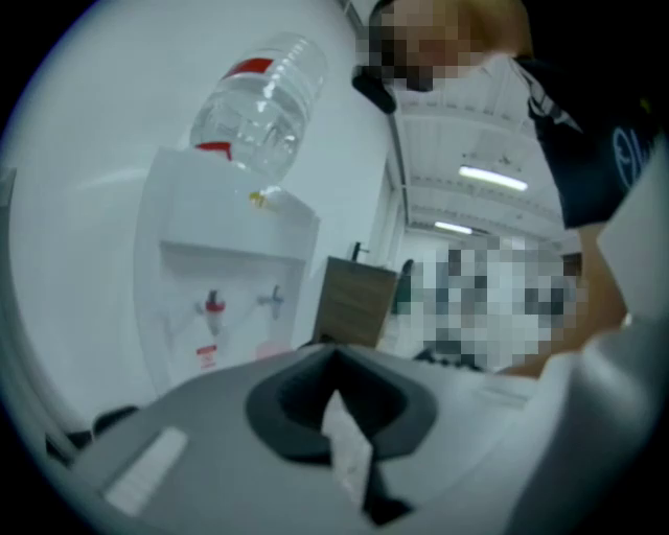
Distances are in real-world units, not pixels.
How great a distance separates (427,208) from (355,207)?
3973 millimetres

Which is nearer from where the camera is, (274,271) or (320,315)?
(274,271)

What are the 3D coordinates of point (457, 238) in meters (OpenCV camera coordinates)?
(4.045, -0.958, 4.442)

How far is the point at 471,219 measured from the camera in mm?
3610

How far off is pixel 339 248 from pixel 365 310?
50.4 centimetres

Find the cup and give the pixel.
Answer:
[271,348]

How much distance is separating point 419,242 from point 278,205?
5.756 metres

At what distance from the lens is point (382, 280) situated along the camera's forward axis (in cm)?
91.5

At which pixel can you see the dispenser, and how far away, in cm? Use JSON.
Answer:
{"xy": [225, 282], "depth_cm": 20.4}

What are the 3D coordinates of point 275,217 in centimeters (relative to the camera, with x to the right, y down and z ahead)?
(-9.4, -7.8, 23.1)

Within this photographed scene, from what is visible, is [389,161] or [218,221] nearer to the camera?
[218,221]

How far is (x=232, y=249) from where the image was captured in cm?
18.5

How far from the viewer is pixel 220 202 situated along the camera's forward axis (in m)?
0.154

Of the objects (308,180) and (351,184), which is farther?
(351,184)

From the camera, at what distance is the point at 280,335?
32.9 cm

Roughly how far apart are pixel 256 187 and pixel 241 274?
13.0cm

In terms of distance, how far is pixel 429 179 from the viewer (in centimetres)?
277.3

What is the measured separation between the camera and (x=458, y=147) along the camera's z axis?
1.682 meters

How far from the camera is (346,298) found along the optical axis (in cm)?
101.6
